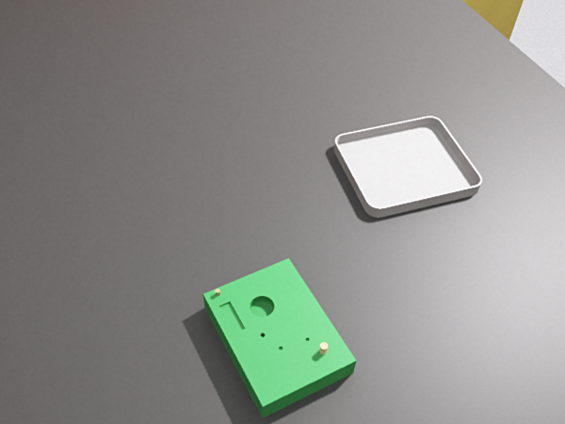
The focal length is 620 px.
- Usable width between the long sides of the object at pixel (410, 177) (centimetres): 14.5
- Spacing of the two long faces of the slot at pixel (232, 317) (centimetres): 1.4
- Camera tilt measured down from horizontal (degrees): 49
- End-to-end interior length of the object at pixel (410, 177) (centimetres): 16.4
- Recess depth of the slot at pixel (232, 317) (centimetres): 0.3
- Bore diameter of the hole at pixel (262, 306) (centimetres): 2.8
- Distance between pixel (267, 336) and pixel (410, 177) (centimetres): 33.4
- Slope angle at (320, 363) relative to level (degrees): 0
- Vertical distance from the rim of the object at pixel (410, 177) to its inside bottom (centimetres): 1.6
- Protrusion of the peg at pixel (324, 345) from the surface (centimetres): 1.2
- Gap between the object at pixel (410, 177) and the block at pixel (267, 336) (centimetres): 14.5
